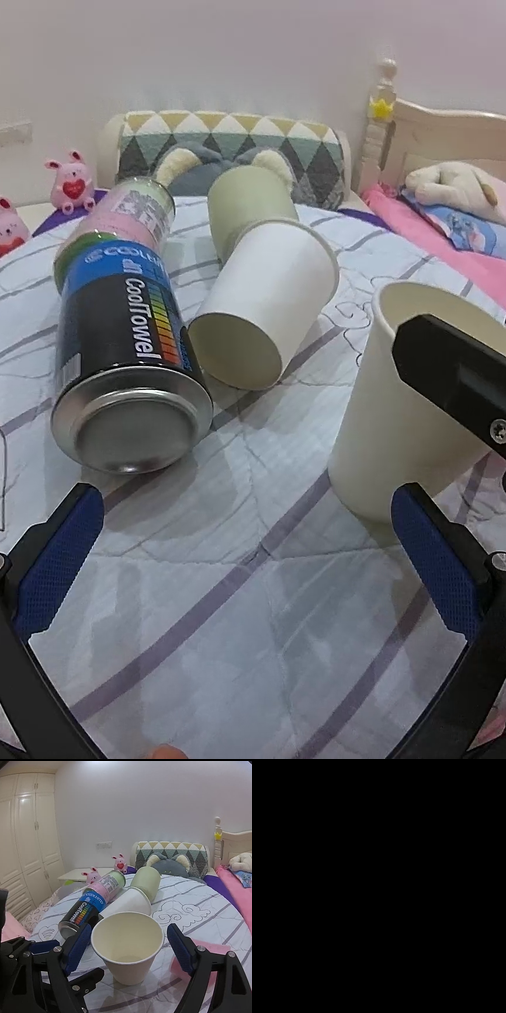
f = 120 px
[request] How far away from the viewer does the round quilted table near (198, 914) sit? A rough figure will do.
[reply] 23cm
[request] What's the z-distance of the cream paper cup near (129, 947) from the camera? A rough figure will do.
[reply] 14cm
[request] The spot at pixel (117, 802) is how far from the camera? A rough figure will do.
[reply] 108cm
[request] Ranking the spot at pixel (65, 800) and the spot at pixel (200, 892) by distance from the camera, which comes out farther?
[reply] The spot at pixel (65, 800)
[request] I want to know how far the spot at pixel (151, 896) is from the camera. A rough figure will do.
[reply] 28cm
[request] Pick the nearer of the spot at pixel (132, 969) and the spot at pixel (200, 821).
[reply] The spot at pixel (132, 969)
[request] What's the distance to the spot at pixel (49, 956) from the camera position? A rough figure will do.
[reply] 6cm
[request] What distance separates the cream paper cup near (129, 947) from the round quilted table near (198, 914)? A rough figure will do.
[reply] 19cm
